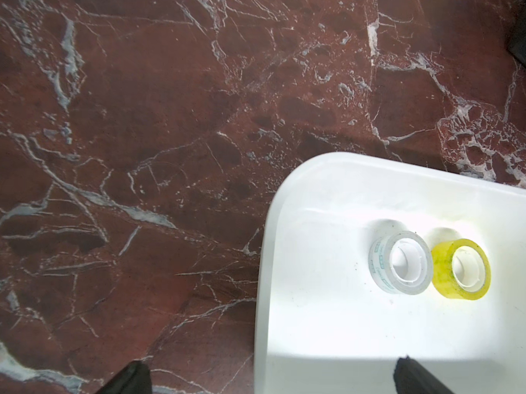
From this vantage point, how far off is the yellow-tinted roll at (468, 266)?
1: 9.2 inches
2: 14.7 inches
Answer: 1: 9.2 inches
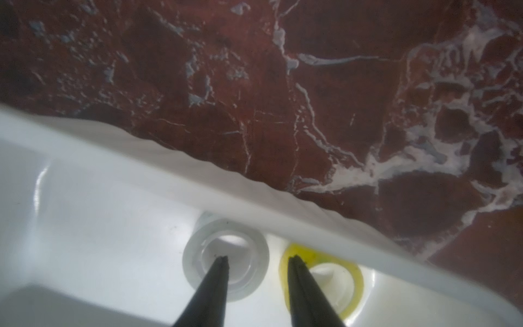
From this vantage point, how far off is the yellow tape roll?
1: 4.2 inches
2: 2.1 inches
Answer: 1: 4.2 inches
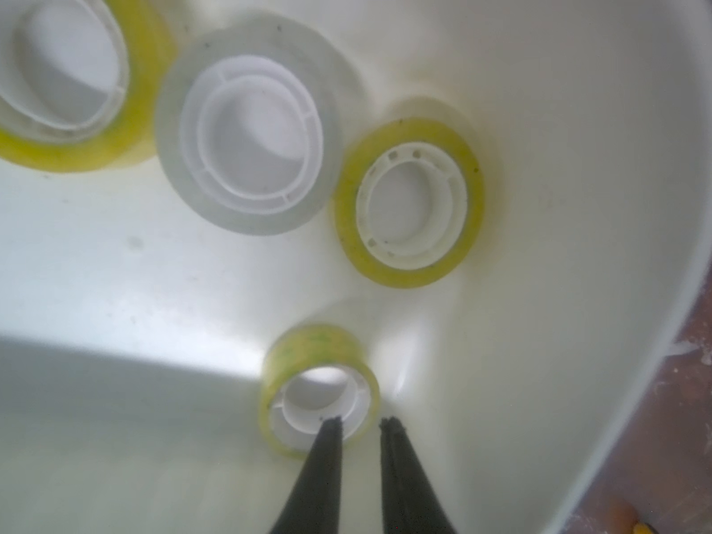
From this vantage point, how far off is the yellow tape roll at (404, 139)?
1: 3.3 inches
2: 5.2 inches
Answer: 1: 3.3 inches
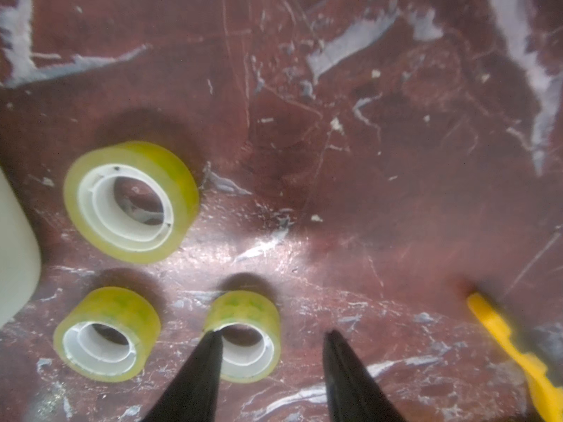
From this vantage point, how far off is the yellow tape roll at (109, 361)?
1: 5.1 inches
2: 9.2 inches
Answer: 1: 5.1 inches
